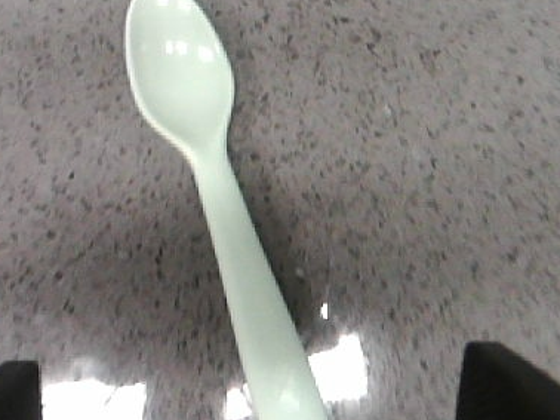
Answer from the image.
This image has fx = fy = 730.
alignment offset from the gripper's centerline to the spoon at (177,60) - left: 0.8 inches, up: 1.3 inches
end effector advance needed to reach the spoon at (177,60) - 5.3 inches
